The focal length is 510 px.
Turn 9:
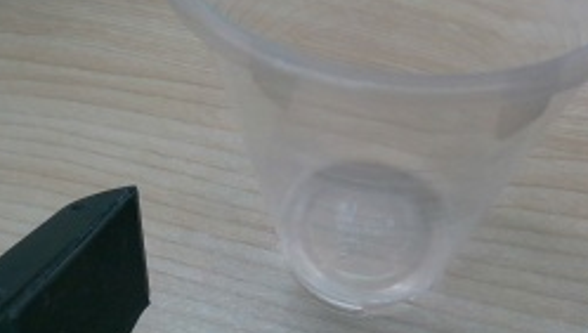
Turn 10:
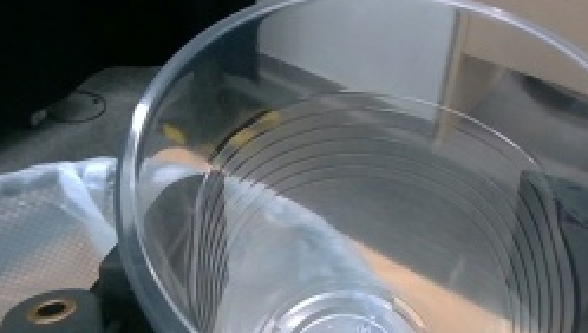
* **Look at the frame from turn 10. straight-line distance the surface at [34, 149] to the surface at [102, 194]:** 1.632 m.
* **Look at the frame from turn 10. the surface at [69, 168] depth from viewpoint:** 0.247 m.
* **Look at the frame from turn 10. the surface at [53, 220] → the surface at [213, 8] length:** 1.496 m.
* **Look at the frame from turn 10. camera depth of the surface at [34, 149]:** 1.701 m.
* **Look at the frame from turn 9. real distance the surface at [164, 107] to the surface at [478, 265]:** 0.115 m.
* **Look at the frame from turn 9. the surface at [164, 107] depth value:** 0.180 m.
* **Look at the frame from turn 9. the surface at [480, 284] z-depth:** 0.139 m.
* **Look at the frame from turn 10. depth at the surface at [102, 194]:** 0.248 m.
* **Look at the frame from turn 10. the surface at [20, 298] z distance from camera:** 0.270 m.
